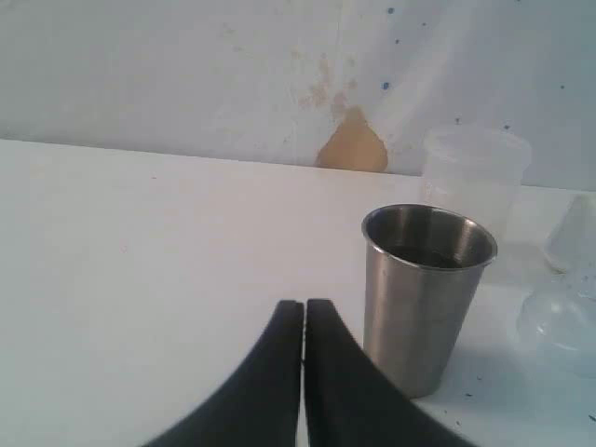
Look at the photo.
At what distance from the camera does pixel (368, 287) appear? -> Relative to the camera, pixel (368, 287) sits at a depth of 324 mm.
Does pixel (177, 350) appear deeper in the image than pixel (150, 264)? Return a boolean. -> False
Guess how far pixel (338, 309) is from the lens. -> From the viewpoint of this photo, pixel (338, 309) is 425 mm away.
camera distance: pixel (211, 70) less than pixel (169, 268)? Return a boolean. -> False
